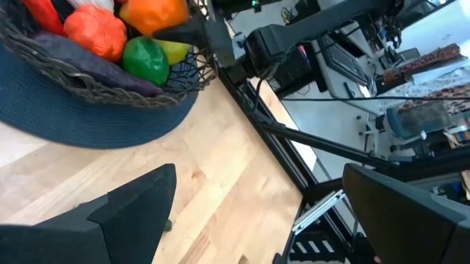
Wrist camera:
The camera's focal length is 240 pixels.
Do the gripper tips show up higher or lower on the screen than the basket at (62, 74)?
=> lower
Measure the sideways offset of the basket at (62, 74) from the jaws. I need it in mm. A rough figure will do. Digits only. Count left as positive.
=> 184
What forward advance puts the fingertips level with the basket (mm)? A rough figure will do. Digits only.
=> 143
